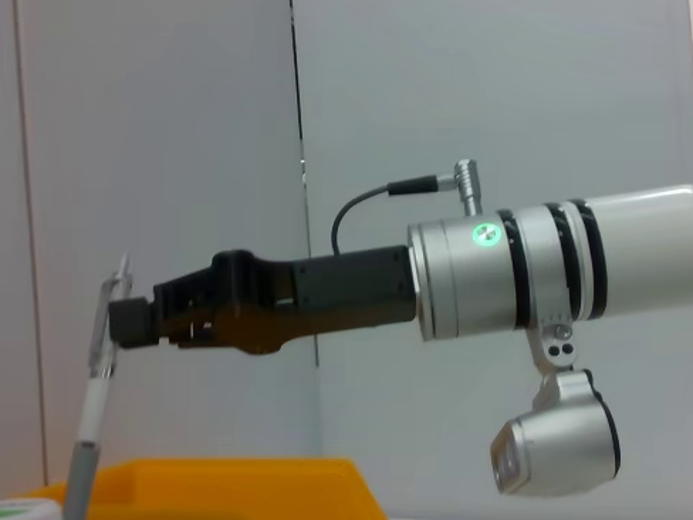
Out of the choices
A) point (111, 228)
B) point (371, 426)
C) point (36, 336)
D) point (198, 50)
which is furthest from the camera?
point (371, 426)

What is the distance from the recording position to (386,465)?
915 millimetres

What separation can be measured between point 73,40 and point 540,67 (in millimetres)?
444

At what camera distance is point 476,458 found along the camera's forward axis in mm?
878

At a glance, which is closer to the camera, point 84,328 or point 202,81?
point 84,328

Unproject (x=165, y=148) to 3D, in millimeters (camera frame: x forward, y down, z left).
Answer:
(728, -94, 152)

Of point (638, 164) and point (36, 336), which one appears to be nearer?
point (36, 336)

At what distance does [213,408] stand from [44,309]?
217mm

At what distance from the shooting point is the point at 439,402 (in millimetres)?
893

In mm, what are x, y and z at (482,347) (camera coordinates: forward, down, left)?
(876, 89, -137)

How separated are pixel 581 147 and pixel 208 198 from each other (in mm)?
359

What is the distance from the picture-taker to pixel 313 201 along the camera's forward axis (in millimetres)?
944

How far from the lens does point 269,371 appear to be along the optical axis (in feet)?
2.801

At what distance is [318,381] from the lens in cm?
94.3

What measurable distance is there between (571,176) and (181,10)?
1.297 feet

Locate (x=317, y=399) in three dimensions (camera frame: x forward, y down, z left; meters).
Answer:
(0.943, 0.153, 0.032)

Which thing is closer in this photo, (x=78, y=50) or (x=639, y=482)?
(x=78, y=50)

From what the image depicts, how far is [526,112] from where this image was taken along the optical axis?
85.8cm

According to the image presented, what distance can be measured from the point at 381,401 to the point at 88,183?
413mm

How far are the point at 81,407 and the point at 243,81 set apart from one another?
378 millimetres

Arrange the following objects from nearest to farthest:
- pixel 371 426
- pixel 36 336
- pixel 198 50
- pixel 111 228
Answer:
pixel 36 336 < pixel 111 228 < pixel 198 50 < pixel 371 426

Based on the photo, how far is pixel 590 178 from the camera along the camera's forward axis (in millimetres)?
836

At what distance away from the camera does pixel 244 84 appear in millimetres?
853
